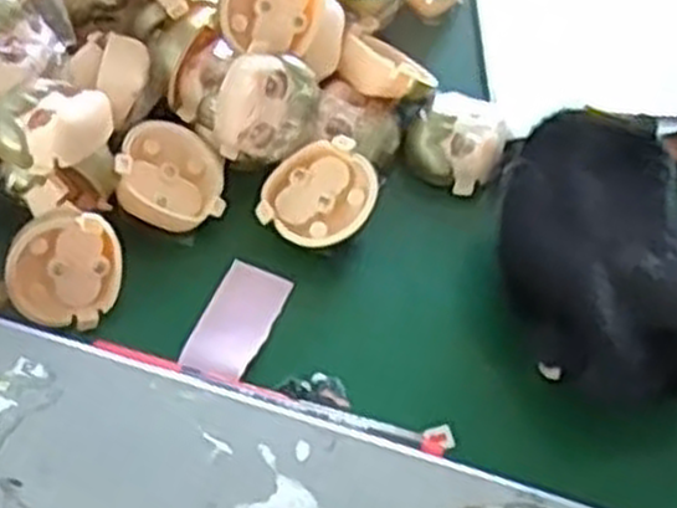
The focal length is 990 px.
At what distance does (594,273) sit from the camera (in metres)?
0.404

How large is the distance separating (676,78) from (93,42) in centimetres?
29.1

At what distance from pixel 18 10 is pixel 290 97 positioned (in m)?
0.121

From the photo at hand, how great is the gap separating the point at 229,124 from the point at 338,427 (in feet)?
0.463

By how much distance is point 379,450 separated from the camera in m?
0.372

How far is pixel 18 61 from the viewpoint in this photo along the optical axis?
0.406 metres

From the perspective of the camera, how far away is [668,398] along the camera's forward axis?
0.393 m

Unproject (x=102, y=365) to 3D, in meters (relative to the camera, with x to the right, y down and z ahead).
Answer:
(-0.089, 0.042, 0.368)

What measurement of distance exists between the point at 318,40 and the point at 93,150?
0.121 m

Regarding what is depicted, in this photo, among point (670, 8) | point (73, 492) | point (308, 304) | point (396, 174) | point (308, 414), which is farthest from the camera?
point (670, 8)

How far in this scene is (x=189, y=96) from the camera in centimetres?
44.9

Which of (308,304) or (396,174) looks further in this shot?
(396,174)

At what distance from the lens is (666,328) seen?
38.9 centimetres

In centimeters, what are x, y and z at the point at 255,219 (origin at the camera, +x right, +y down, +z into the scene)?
(-3.7, -1.5, 44.0)

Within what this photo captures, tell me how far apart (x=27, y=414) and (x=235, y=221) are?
132mm

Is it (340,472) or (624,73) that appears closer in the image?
(340,472)

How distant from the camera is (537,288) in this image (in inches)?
16.41

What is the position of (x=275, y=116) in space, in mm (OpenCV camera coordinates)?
(-28, -60, 435)

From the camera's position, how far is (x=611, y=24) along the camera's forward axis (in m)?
0.550

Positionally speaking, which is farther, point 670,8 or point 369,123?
point 670,8

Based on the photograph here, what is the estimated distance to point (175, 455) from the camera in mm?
355

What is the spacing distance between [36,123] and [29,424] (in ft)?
0.393

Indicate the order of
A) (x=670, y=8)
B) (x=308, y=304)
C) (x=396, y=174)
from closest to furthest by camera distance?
(x=308, y=304) < (x=396, y=174) < (x=670, y=8)
